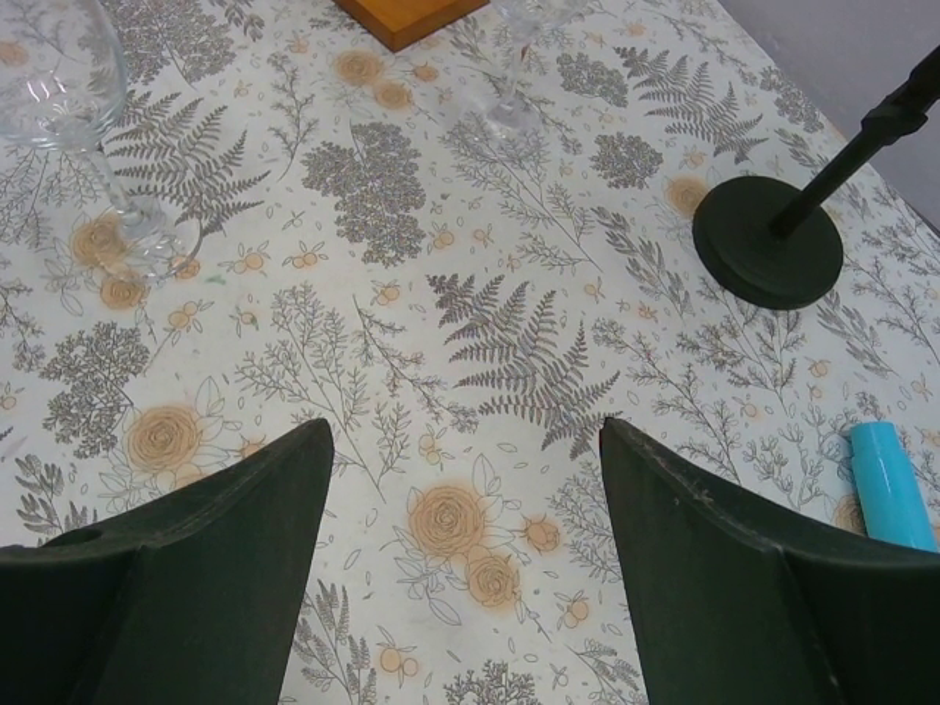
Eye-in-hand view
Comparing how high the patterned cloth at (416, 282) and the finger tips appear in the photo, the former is higher.
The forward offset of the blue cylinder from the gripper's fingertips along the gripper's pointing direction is 0.081 metres.
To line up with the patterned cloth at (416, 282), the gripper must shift left.
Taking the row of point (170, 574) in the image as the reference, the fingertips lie above it.
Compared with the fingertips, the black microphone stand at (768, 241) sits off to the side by 0.222 metres right.
